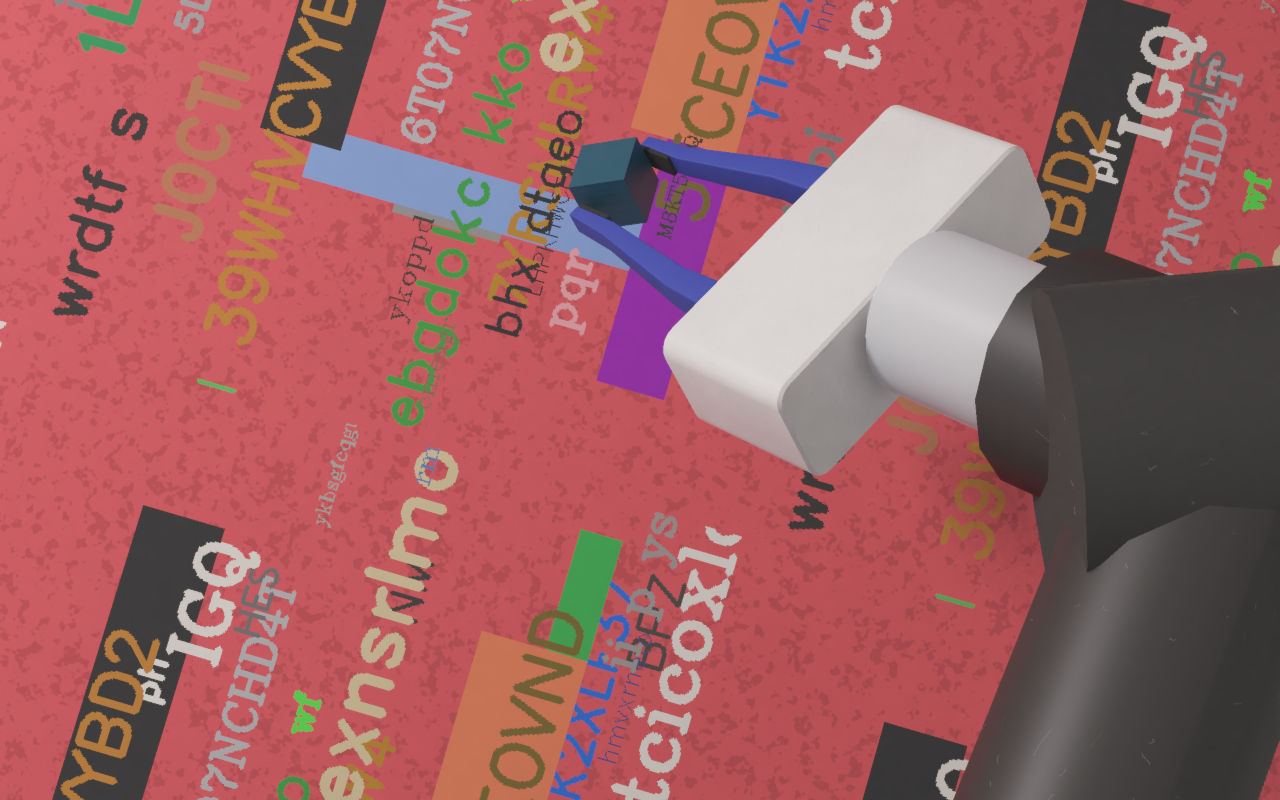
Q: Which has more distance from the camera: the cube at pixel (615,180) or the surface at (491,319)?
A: surface at (491,319)
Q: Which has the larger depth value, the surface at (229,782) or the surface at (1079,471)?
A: surface at (229,782)
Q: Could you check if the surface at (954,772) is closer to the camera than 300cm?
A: Yes
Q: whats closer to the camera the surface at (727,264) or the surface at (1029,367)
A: surface at (1029,367)
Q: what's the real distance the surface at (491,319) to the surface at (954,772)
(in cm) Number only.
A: 27.0
